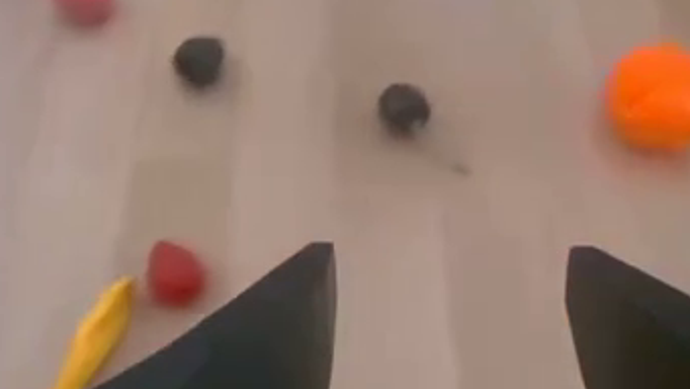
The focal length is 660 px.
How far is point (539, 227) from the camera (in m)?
0.31
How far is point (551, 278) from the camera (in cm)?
29.4
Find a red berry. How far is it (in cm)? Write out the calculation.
Pixel: (177, 270)
Edge pixels: (177, 246), (177, 304)
Span in the image = 304 - 246 = 58 px
True span ~ 2.4 cm
Depth = focal length * true span / span in the image = 660 * 2.4 / 58 = 27.3 cm
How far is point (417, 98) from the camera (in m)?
0.31
